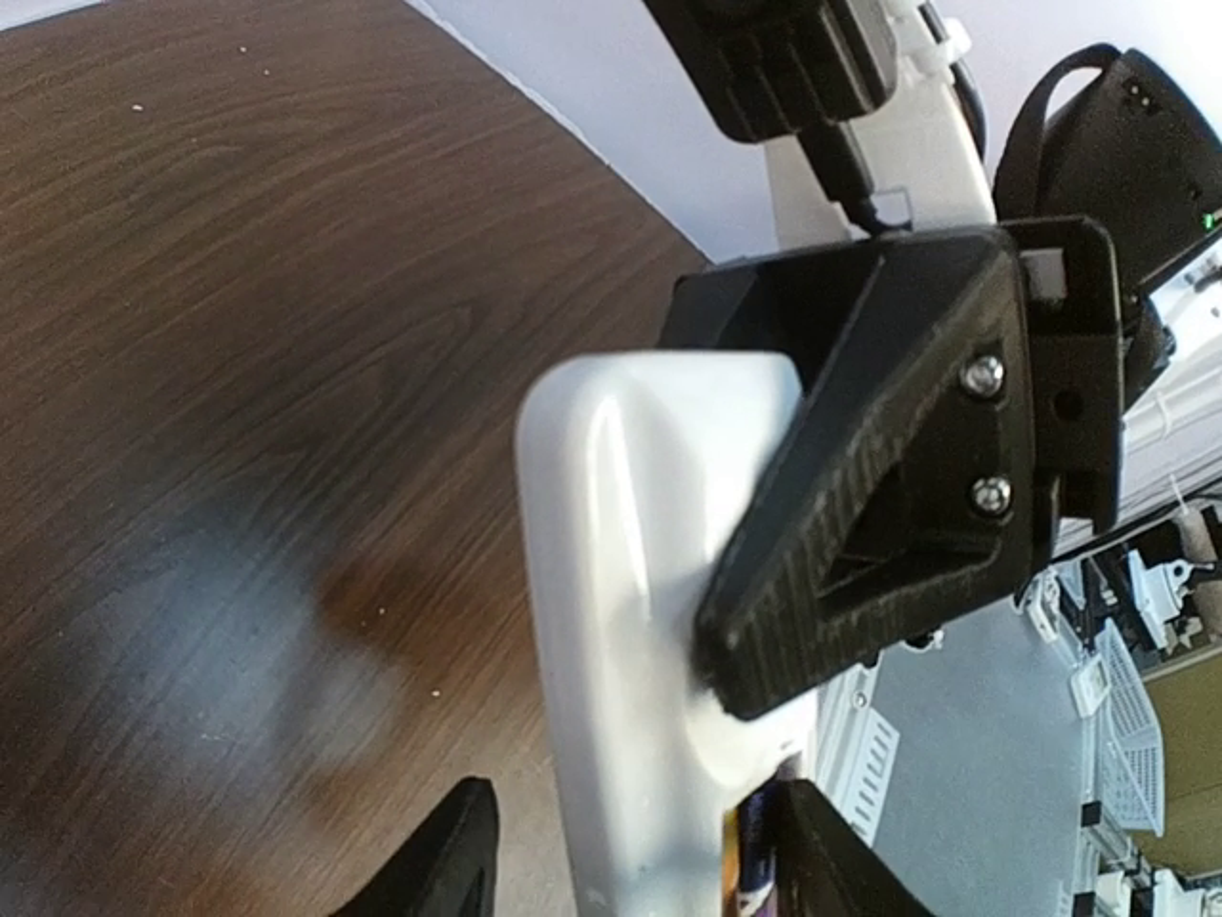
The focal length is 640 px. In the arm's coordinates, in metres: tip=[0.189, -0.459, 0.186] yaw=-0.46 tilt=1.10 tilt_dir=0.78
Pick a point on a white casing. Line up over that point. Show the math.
White casing: at (642, 447)
Going straight down, the gripper lands at: (634, 811)
Error right in the picture ≈ -0.027 m
Error up in the picture ≈ 0.032 m
Picture right, in the arm's axes = (cos(yaw), sin(yaw)) = (cos(-0.46), sin(-0.46)) = (0.896, -0.444)
Picture up, in the arm's axes = (-sin(yaw), cos(yaw)) = (0.444, 0.896)
Move = error right · picture right + error up · picture up = -0.027 · (0.896, -0.444) + 0.032 · (0.444, 0.896) = (-0.010, 0.041) m
Goal = tip + move = (0.189, -0.459) + (-0.010, 0.041) = (0.179, -0.418) m
Length of the move = √((-0.010)² + 0.041²) = 0.042 m
Lined up to begin with (within 0.02 m)? 0.042 ≥ 0.02, so no
